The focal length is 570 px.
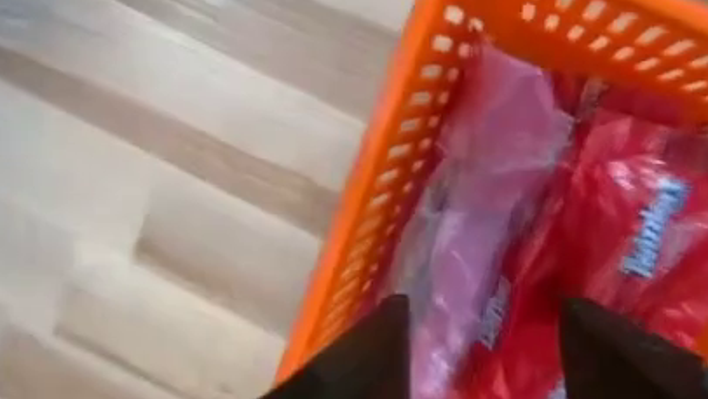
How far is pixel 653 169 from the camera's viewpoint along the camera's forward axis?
0.483 feet

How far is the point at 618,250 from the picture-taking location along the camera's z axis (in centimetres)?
15.0

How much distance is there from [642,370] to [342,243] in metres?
0.078

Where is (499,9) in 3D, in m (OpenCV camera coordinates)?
(0.039, -0.050, 0.147)

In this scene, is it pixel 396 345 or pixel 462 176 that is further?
pixel 462 176

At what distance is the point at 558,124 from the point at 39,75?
0.589 feet

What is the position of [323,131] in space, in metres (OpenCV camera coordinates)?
(-0.009, -0.022, 0.192)

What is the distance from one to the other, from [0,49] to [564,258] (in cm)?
20.5

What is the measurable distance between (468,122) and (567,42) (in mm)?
34

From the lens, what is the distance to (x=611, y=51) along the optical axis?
0.138 meters

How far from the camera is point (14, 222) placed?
0.237m

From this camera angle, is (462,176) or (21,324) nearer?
(462,176)

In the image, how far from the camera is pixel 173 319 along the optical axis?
0.228m

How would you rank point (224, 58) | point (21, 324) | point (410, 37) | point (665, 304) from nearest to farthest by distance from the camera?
point (410, 37)
point (665, 304)
point (224, 58)
point (21, 324)

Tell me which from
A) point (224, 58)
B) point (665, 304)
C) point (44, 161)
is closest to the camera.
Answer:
point (665, 304)

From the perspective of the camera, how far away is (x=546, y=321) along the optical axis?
6.36 inches

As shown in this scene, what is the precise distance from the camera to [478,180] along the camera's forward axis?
6.08 inches

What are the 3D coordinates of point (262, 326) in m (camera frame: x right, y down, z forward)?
(-0.033, 0.048, 0.217)

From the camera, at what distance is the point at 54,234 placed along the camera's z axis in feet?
0.764

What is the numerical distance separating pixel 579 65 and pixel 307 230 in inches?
4.13

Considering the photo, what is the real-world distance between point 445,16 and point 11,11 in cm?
16.4

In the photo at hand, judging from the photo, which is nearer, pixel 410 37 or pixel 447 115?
pixel 410 37

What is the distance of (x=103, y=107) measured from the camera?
0.213 metres
